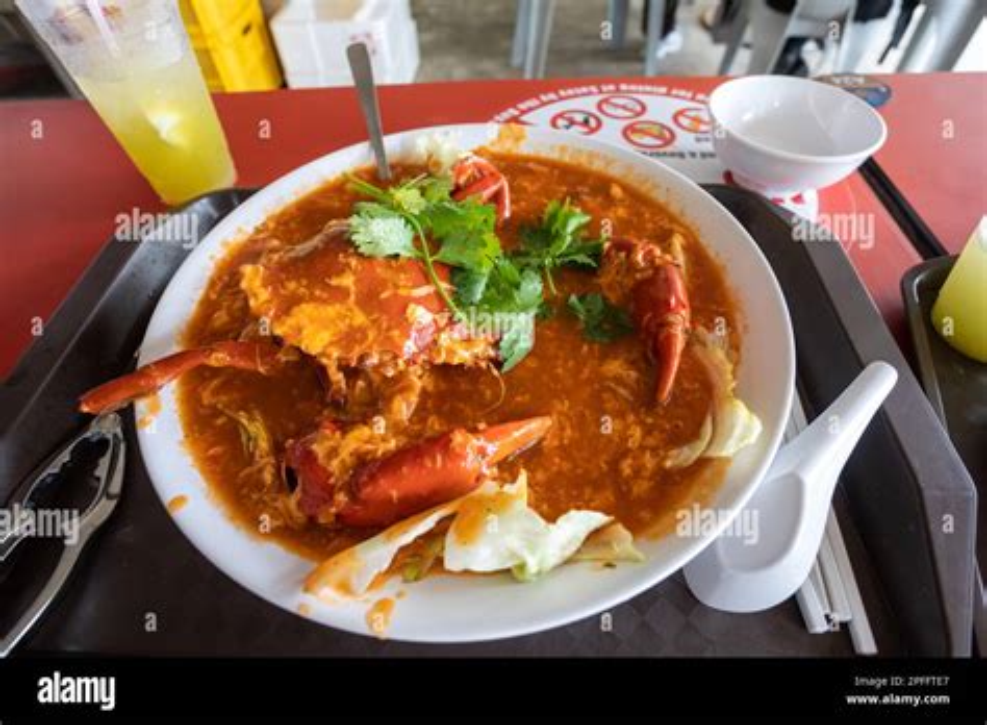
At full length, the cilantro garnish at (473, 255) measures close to 147 millimetres.
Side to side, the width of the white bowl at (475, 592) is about 269 millimetres.
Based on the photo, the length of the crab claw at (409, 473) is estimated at 109 millimetres.
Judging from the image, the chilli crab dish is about 315 millimetres long.
